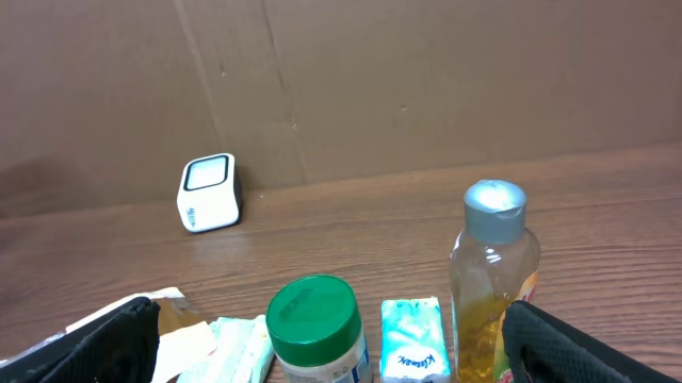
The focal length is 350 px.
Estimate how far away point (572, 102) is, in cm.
53.6
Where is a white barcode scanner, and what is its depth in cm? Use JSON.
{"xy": [209, 193], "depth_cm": 53.0}
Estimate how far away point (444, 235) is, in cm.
42.6
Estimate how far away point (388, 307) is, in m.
0.30
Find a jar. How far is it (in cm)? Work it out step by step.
Pixel: (313, 322)
Edges: (271, 343), (361, 324)
Apparent span = √((361 − 271)² + (343 − 324)²) = 92 px
Actual span ≈ 6.1 cm
Distance = focal length × actual span ÷ apparent span = 350 × 6.1 ÷ 92 = 23.2 cm
